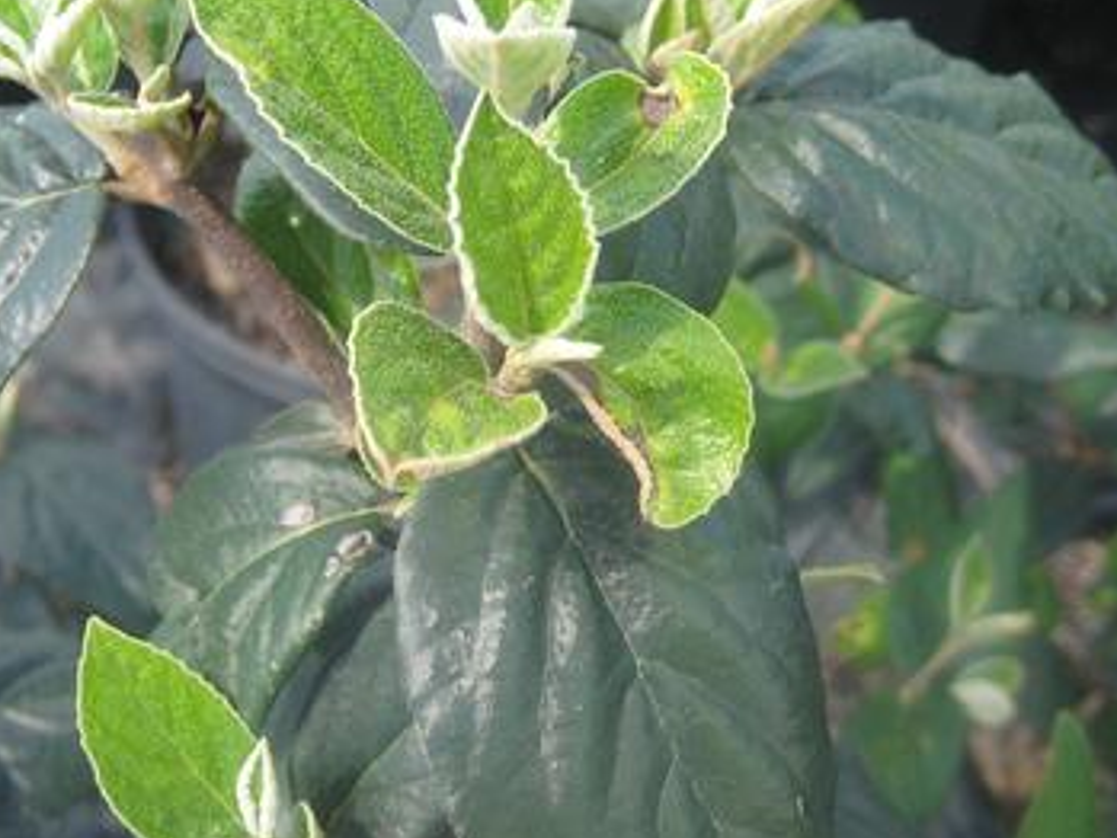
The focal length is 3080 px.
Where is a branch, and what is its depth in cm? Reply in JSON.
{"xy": [267, 292], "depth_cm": 46.8}
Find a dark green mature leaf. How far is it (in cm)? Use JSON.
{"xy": [942, 177], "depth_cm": 48.3}
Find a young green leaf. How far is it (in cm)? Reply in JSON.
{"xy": [334, 91], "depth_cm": 42.1}
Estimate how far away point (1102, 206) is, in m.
0.496
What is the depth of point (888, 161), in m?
0.483
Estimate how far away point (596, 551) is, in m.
0.436
